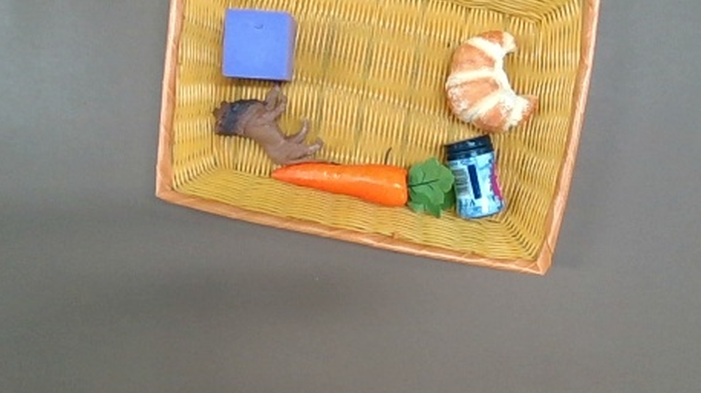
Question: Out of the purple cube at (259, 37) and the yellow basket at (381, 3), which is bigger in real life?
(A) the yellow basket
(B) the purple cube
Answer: A

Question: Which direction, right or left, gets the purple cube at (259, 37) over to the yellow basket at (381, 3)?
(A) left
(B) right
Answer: B

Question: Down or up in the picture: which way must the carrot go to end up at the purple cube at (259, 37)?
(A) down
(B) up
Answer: B

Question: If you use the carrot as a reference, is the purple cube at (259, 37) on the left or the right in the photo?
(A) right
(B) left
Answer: B

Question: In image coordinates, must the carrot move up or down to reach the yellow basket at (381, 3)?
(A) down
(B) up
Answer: B

